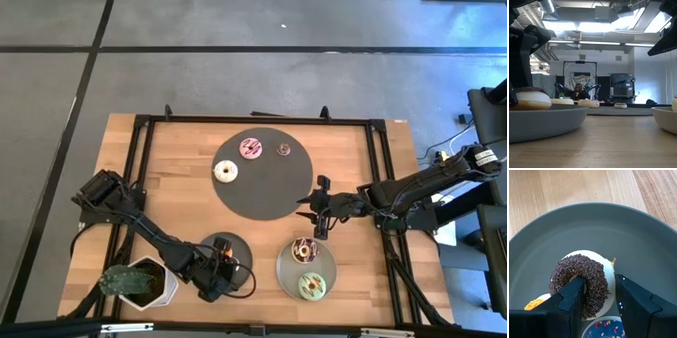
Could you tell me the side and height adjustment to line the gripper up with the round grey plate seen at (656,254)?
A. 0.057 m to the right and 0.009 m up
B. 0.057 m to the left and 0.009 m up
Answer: A
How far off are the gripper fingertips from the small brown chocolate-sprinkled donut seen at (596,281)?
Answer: 0.005 m
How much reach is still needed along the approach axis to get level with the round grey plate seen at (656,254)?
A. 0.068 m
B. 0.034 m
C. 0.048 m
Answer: B
